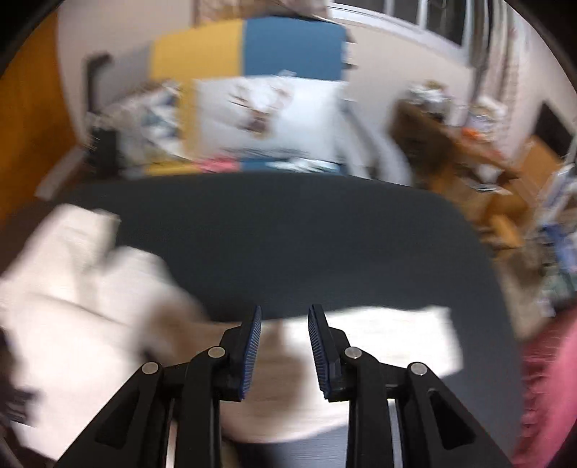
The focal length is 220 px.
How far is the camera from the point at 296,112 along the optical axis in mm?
595

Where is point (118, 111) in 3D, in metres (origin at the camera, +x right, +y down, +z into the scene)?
(-0.560, -0.483, 0.482)

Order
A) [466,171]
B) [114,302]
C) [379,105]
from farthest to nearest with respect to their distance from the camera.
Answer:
1. [379,105]
2. [466,171]
3. [114,302]

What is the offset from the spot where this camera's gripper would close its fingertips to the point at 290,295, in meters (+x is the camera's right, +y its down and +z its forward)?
(0.005, 0.001, 0.072)

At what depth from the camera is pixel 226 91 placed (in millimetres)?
515

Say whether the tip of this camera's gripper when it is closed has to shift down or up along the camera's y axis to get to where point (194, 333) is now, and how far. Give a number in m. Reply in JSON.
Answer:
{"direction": "down", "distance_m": 0.027}

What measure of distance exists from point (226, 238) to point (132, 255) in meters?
0.10

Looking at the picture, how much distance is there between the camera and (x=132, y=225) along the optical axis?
20.9cm

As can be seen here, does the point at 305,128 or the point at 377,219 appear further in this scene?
the point at 305,128

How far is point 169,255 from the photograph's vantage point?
0.652 feet

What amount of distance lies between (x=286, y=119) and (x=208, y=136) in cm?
25.2

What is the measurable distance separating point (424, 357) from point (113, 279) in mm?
315

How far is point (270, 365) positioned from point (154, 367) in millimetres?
114

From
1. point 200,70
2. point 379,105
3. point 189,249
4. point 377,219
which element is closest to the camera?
point 189,249

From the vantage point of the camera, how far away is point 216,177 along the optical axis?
27.3 centimetres

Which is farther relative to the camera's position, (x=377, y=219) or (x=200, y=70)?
(x=200, y=70)

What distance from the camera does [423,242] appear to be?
28.0cm

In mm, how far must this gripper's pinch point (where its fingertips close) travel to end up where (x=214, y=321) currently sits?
75

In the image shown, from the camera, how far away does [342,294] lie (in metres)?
0.21

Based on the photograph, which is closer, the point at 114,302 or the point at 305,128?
the point at 114,302

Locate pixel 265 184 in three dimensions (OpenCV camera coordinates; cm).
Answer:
(-2.3, -9.0, 28.0)

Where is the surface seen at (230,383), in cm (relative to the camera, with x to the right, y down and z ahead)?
(-1.8, 4.4, 6.4)

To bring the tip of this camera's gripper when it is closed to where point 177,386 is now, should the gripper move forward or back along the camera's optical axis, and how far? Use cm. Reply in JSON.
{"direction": "back", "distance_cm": 6.8}

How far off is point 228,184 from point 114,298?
0.19 metres

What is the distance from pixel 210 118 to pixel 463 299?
29.84 inches

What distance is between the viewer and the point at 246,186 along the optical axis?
0.892 ft

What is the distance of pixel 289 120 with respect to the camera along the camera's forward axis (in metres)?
0.61
